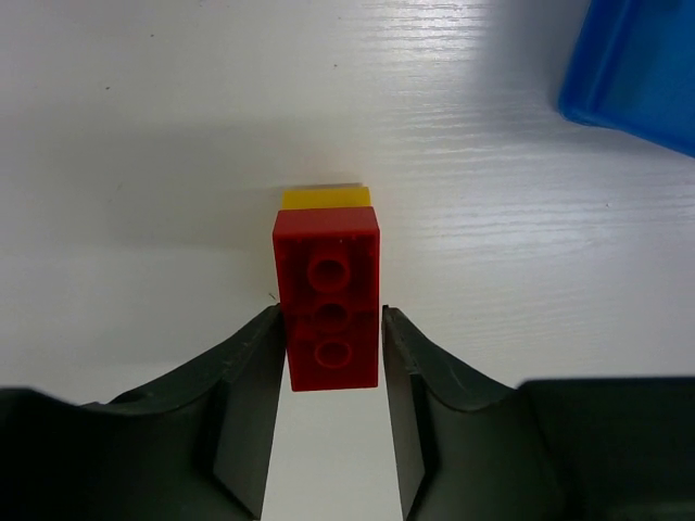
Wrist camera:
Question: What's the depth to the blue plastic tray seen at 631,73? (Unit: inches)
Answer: 4.7 inches

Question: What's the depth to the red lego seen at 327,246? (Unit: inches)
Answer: 5.1 inches

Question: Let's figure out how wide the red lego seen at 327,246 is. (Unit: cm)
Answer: 3.2 centimetres

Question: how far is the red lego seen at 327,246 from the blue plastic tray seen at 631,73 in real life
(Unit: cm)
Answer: 10.1 centimetres

